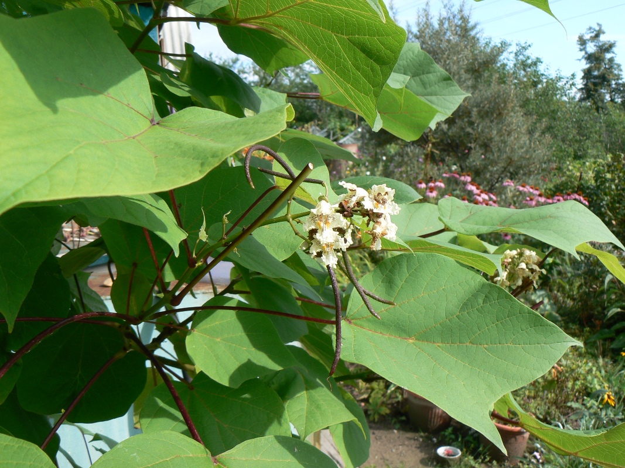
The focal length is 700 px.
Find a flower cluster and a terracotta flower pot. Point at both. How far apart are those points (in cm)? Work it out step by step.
Flower cluster: pixel (340, 226), depth ≈ 59.1 cm
Terracotta flower pot: pixel (426, 413), depth ≈ 350.8 cm
Offset in the image plane ≈ 105.6 cm
Depth offset = 350.8 - 59.1 = 291.7 cm
Distance = √(offset in the image plane² + depth offset²) = √(105.6² + 291.7²) = 310.2 cm
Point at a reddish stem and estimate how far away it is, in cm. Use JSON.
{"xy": [245, 309], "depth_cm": 70.0}
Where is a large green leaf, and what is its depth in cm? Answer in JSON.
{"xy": [450, 336], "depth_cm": 64.9}
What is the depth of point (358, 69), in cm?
59.1
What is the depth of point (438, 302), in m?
0.670
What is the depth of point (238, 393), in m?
0.703
